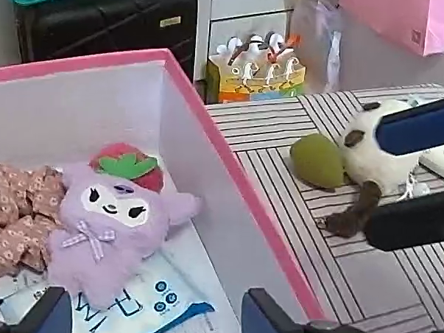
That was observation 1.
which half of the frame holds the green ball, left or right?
right

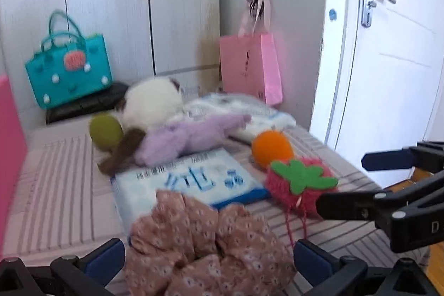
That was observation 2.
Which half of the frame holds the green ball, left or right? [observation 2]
left

